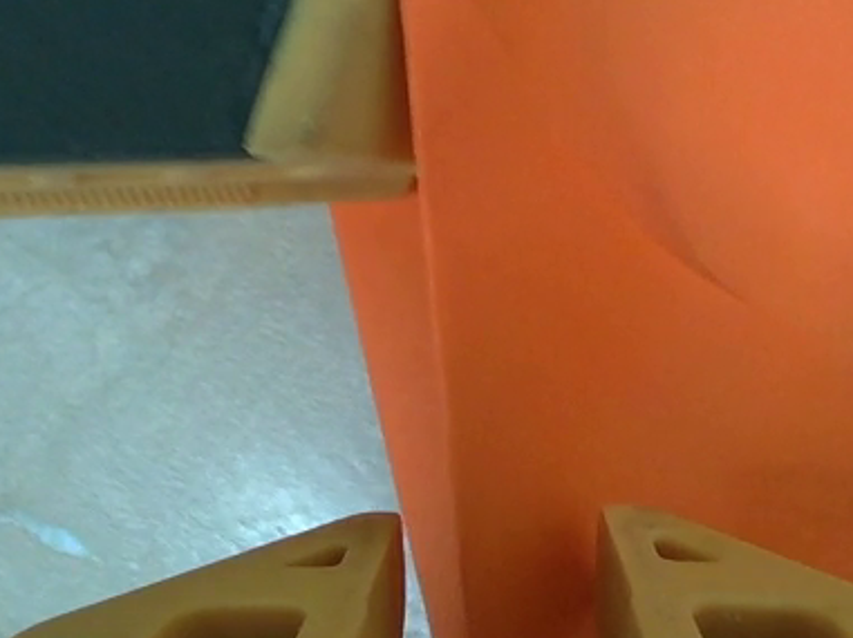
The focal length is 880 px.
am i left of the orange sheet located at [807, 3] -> yes
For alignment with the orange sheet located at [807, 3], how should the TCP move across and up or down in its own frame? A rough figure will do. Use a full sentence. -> The gripper should go 0.04 meters to the right and 0.05 meters up.
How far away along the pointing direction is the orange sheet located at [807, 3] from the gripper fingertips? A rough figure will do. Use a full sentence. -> Along the tool axis, the orange sheet located at [807, 3] sits beyond the tool tip by 0.04 meters.
